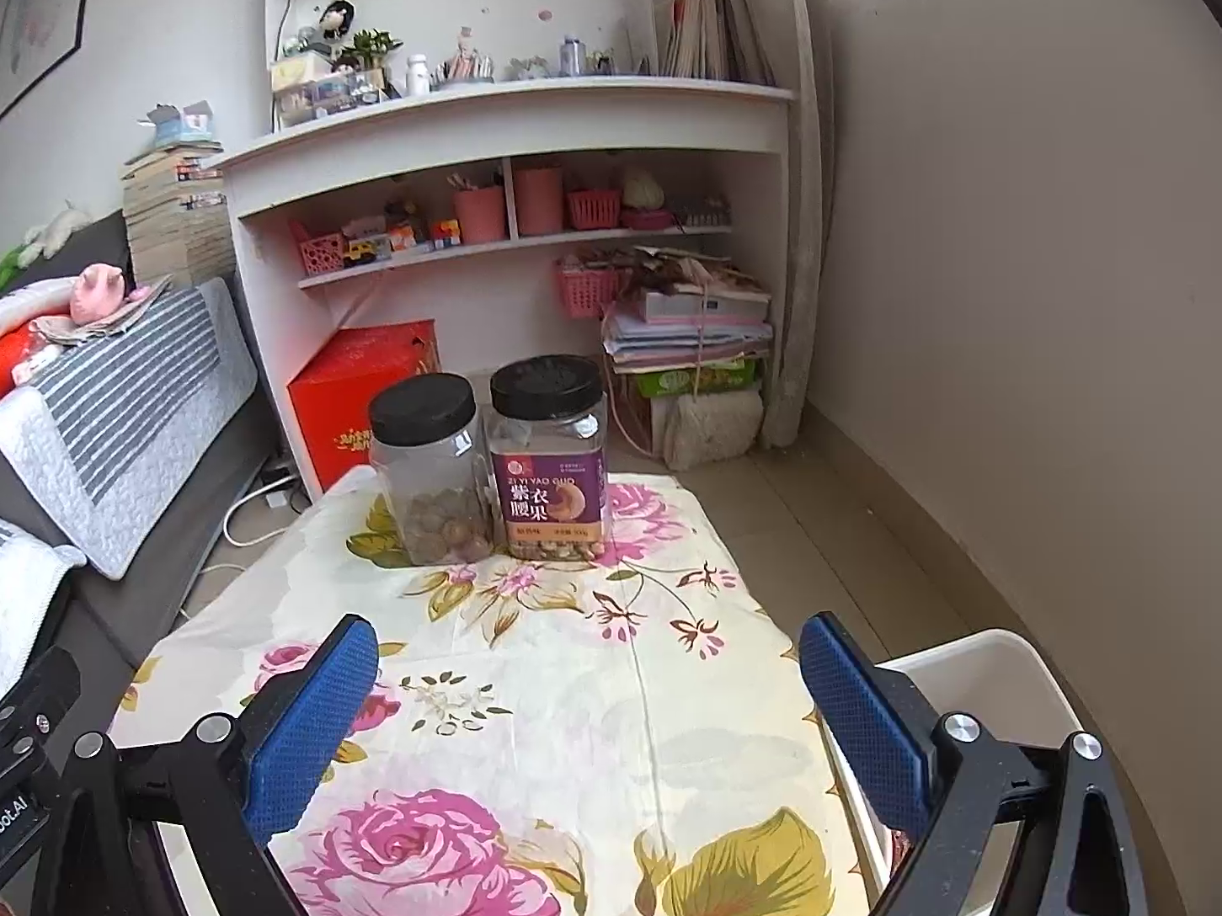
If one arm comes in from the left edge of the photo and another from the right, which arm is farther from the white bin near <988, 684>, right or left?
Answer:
left
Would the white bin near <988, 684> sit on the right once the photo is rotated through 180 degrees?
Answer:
no
